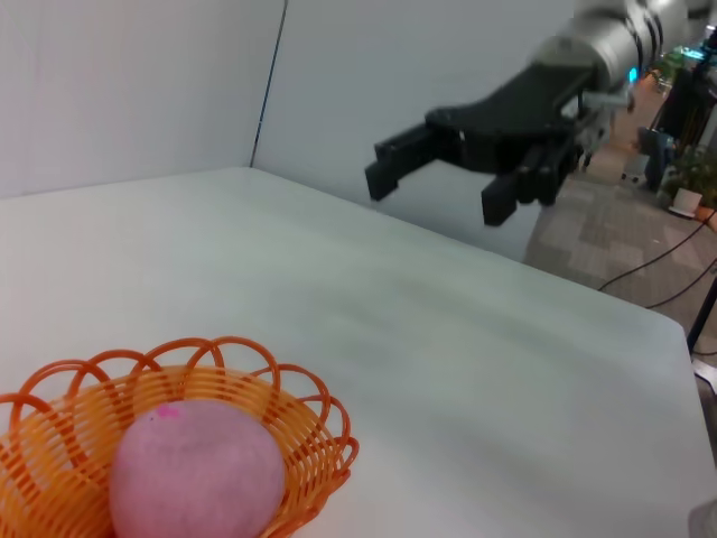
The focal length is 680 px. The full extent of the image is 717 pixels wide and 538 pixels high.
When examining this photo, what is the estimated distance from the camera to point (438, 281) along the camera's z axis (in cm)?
64.4

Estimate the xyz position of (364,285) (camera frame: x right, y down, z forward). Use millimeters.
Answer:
(12, 11, 583)

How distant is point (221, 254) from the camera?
56.4 centimetres

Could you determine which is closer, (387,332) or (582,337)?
(387,332)

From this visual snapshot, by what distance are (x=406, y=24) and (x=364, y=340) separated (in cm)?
46.3

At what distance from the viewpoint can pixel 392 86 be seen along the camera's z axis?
0.818m

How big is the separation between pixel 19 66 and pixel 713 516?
1.813ft

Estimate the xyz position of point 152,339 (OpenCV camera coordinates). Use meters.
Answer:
(-0.118, 0.040, 0.407)

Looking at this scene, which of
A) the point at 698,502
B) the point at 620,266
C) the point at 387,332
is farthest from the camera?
the point at 620,266

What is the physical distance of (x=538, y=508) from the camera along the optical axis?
1.141 ft

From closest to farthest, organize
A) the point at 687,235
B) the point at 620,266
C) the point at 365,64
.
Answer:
1. the point at 365,64
2. the point at 620,266
3. the point at 687,235

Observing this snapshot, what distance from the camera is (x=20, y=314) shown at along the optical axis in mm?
394

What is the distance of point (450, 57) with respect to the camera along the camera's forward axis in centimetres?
78.9

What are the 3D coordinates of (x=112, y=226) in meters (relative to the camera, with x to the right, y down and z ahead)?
(-0.194, -0.037, 0.558)

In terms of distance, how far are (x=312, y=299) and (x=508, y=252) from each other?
0.377 metres

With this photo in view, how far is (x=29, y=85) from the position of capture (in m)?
0.533

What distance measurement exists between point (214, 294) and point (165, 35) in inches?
11.91

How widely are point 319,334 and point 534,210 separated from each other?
426 millimetres

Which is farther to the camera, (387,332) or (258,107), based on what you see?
(258,107)

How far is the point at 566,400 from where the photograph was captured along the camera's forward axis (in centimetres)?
47.3

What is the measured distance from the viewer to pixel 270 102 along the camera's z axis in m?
0.872

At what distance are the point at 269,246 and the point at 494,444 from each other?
0.297 m

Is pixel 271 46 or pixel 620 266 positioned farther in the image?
pixel 620 266
